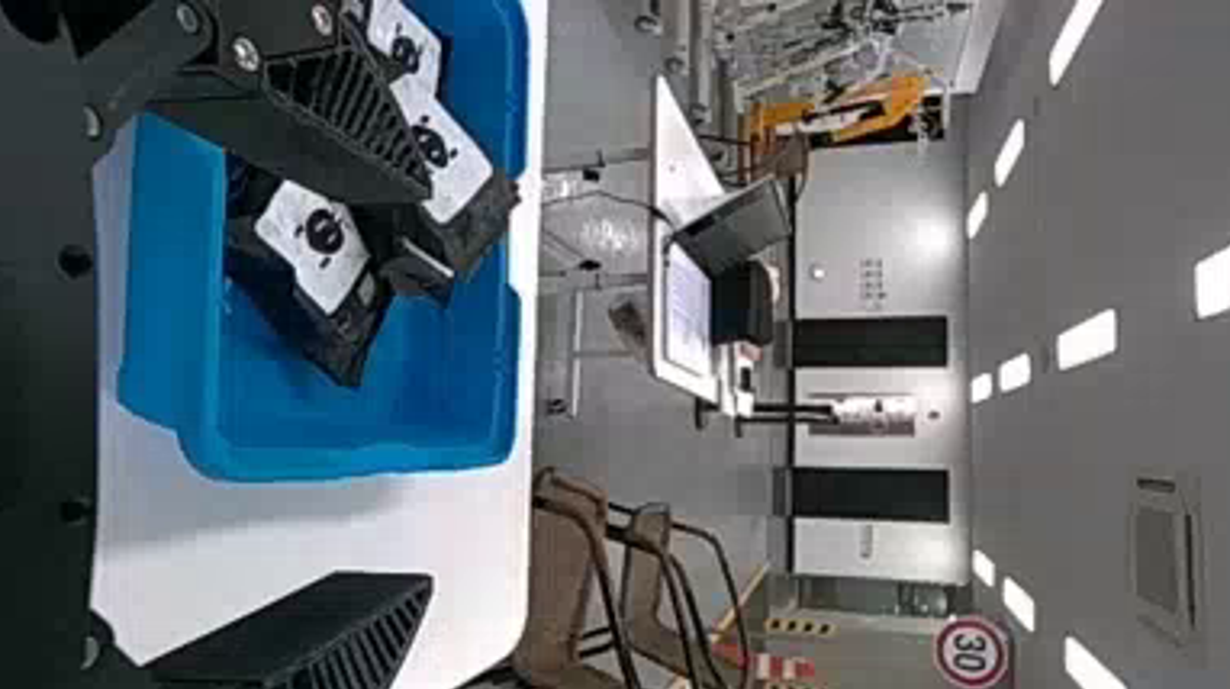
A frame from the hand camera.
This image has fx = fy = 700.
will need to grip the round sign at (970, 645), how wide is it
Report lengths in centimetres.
44.3 cm
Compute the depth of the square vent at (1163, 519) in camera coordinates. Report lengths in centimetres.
374.9 cm
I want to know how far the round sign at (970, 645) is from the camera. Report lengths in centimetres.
454.4 cm
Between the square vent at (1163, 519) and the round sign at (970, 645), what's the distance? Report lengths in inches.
57.1 in
